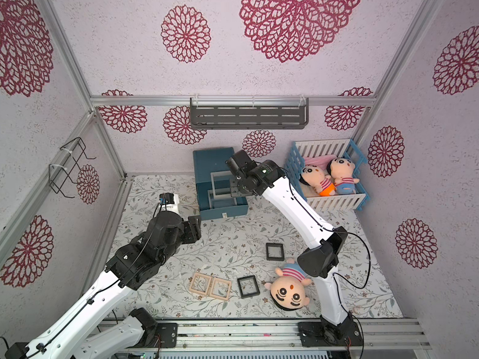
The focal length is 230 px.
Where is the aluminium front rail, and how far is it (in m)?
(195, 336), 0.766 m
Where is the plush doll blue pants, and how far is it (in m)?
(341, 169), 1.039 m
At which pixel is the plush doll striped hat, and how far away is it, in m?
(286, 290), 0.764 m
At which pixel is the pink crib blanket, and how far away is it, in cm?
(324, 160), 114.0 cm
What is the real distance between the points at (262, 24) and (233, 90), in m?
0.24
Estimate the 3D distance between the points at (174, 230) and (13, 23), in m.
0.72
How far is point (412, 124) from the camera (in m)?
0.81
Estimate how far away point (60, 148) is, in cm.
80.1
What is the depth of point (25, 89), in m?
0.65
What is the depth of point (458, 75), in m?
0.65
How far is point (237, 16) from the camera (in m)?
0.75
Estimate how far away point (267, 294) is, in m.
0.84
